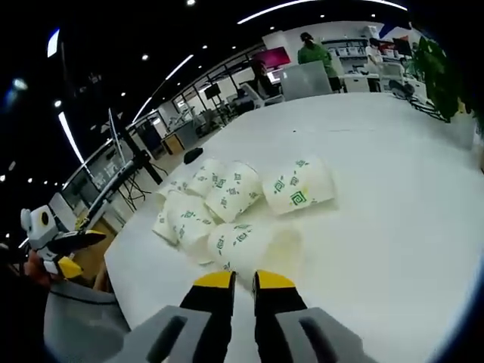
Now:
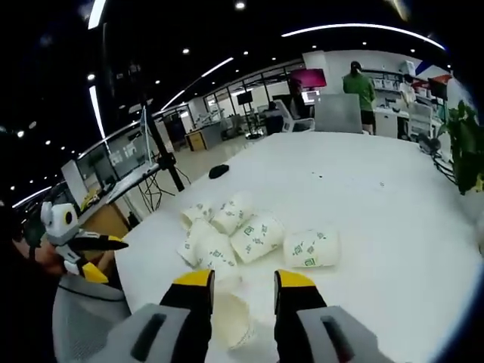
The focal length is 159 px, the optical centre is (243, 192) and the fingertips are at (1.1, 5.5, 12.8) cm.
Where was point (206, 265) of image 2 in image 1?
[180, 230]
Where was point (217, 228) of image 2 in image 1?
[190, 194]
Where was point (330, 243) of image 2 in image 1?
[315, 170]
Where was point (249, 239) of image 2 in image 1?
[223, 191]
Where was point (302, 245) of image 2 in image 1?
[283, 178]
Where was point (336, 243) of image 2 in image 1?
[324, 171]
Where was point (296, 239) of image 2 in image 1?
[275, 175]
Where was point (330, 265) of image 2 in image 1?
[324, 200]
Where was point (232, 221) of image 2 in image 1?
[205, 184]
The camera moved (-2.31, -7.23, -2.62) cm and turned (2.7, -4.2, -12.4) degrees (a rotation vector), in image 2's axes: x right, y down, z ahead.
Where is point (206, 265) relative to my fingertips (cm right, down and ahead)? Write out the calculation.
In image 1: (180, 230)
Lens distortion: too large to triangulate
Depth by eye ≈ 22.8 cm
Right of the camera ≈ -5.7 cm
Down from the camera ≈ 11.7 cm
From the fingertips = (right, down, depth) − fingertips = (-5.7, 11.7, 22.8) − (1.1, 5.5, 12.8) = (-6.8, 6.2, 10.0) cm
Between the fingers? no
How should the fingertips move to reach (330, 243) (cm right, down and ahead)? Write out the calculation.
In image 1: (315, 170)
Lens distortion: too large to triangulate
Depth by eye ≈ 19.4 cm
Right of the camera ≈ 12.4 cm
Down from the camera ≈ 7.3 cm
From the fingertips = (right, down, depth) − fingertips = (12.4, 7.3, 19.4) − (1.1, 5.5, 12.8) = (11.3, 1.8, 6.6) cm
Between the fingers? no
